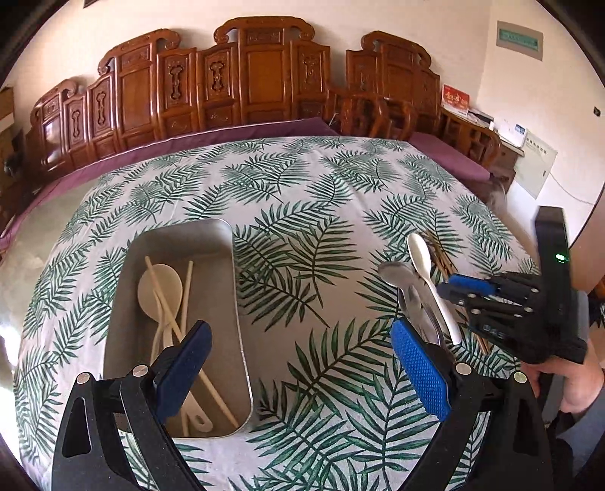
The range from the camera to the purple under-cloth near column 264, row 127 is 38.0 inches.
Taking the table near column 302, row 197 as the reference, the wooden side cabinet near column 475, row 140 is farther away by 22.3 inches.
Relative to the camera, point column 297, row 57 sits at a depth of 34.1 inches.
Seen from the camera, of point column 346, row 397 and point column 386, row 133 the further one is point column 386, row 133.
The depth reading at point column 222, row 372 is 7.0 inches.
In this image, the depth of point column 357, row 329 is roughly 8.5 inches.
